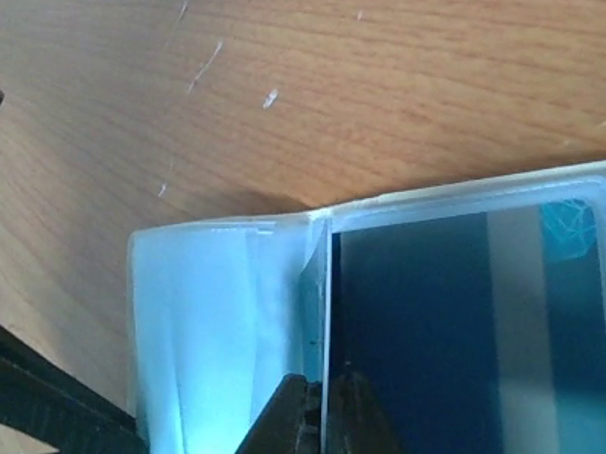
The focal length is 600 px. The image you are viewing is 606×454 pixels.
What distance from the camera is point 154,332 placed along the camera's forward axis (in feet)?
0.549

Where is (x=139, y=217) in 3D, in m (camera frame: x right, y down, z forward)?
(-0.055, -0.004, 0.203)

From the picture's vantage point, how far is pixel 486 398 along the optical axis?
99mm

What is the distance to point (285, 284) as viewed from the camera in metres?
0.134

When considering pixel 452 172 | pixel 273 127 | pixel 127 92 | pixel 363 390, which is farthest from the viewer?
pixel 127 92

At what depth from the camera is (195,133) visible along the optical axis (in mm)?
185

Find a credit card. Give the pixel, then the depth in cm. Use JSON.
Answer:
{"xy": [413, 337], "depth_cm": 11.1}

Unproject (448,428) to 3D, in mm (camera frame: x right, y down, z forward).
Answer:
(25, 35, 104)

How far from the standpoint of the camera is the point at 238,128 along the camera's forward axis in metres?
0.169

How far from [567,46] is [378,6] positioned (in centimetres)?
4.9

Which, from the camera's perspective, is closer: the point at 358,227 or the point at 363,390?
the point at 363,390

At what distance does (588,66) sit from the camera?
98 mm

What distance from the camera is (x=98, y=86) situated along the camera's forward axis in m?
0.245

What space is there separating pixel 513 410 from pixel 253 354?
0.208 ft

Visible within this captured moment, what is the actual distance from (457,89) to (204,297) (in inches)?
3.13

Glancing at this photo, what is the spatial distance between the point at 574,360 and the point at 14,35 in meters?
0.356

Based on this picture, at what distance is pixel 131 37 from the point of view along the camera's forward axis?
22.9 cm

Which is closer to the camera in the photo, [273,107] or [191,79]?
[273,107]
